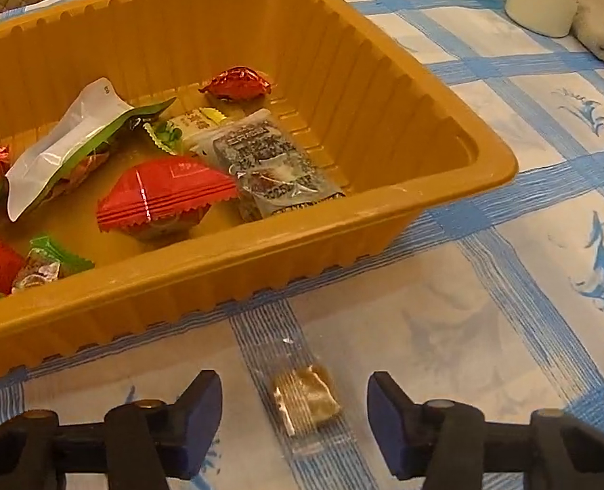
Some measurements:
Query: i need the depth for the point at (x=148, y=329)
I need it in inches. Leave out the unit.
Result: 7.5
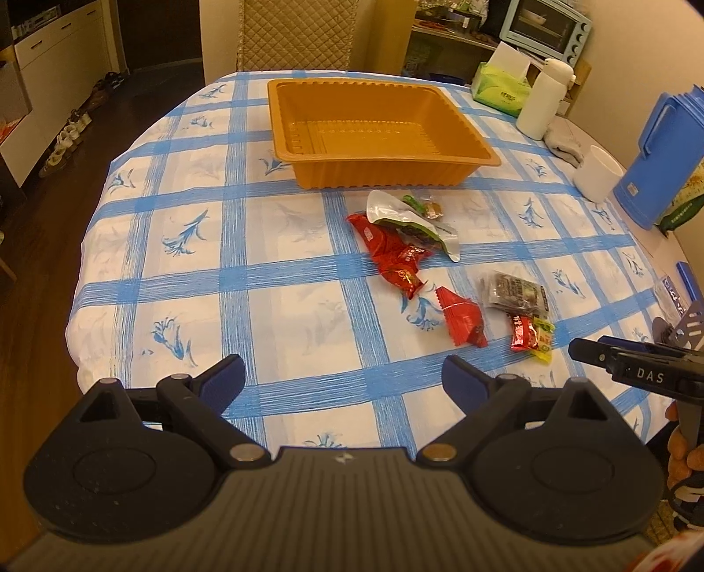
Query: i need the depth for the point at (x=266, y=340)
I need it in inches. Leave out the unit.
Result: 10.7
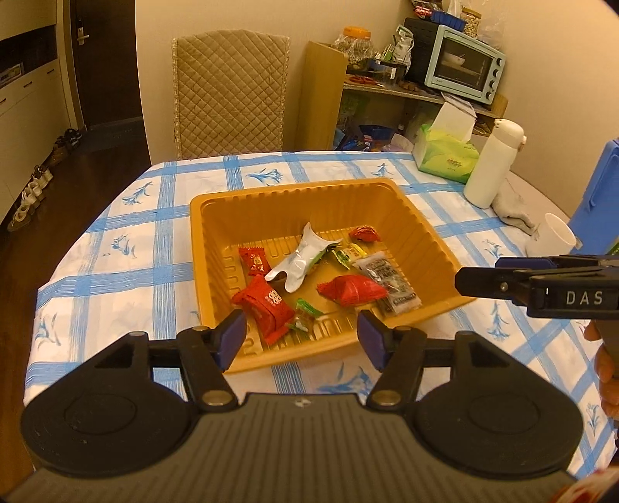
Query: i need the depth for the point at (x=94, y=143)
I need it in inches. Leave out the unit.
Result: 79.3
